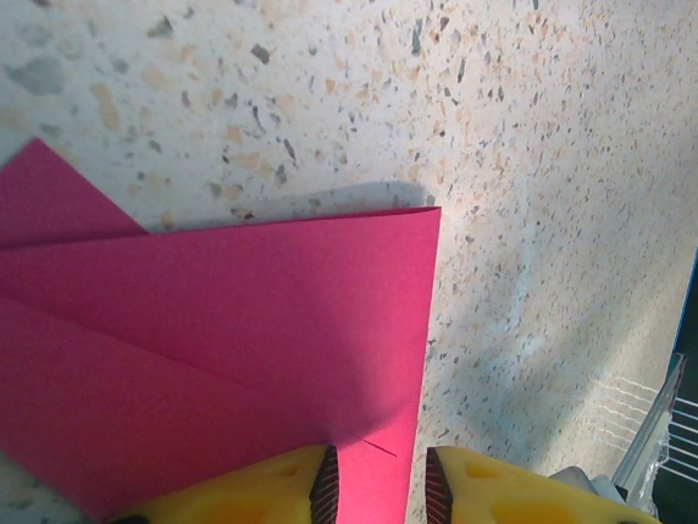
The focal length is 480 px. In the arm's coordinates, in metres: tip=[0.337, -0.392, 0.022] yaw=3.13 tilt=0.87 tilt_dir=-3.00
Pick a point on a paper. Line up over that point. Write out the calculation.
Paper: at (245, 345)
Where the gripper would land: (347, 447)
Offset right in the image ≈ -0.020 m
Offset up in the image ≈ 0.032 m
Image right, in the arm's axes = (cos(yaw), sin(yaw)) = (cos(3.13), sin(3.13)) = (-1.000, 0.012)
Image up, in the arm's axes = (-sin(yaw), cos(yaw)) = (-0.012, -1.000)
Move = offset right * image right + offset up * image up = -0.020 * (-1.000, 0.012) + 0.032 * (-0.012, -1.000) = (0.020, -0.032) m
Target = tip + move = (0.337, -0.392) + (0.020, -0.032) = (0.357, -0.424) m
Length of the move = sqrt(0.020^2 + (-0.032)^2) = 0.038 m
Already lined up (within 0.02 m)? 0.038 >= 0.02, so no
